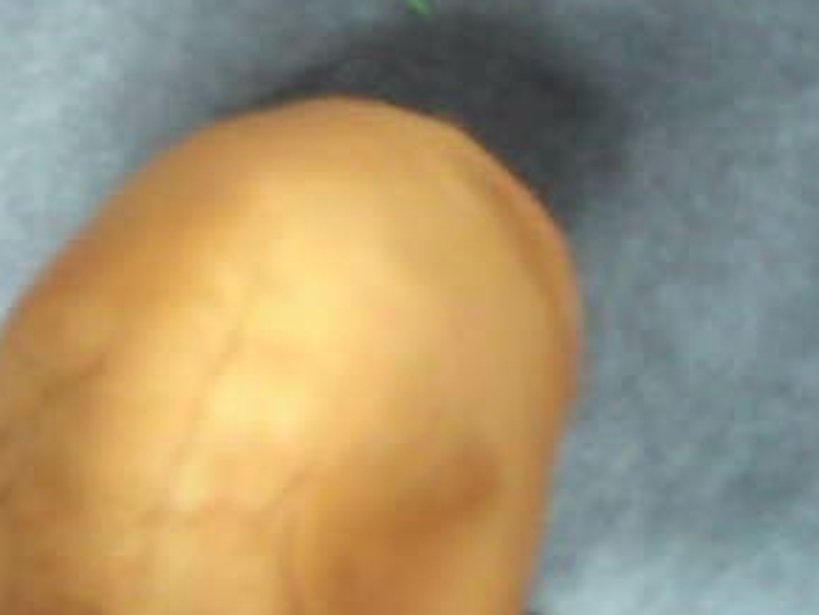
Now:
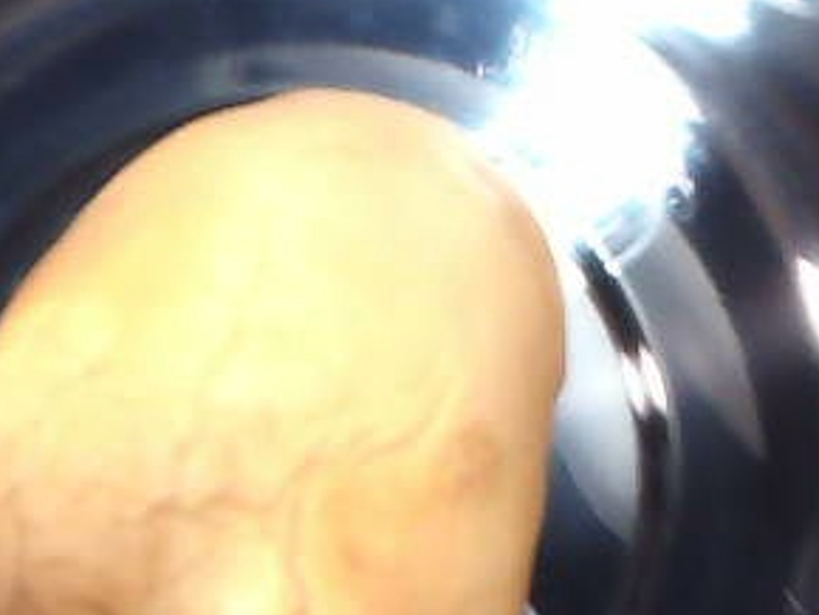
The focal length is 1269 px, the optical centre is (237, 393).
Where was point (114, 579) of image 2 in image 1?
moved
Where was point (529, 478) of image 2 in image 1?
moved
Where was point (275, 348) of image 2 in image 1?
moved
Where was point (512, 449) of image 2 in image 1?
moved
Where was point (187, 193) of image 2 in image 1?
moved
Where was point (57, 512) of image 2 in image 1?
moved
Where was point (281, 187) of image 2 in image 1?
moved
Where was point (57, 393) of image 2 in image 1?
moved
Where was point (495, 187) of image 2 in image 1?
moved
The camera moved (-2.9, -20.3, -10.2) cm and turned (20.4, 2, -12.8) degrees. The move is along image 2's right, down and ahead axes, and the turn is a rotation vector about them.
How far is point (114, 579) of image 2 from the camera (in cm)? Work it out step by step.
In image 1: it moved, so can't triangulate
Depth ≈ 10.0 cm
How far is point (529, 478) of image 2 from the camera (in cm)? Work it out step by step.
In image 1: it moved, so can't triangulate
Depth ≈ 11.3 cm
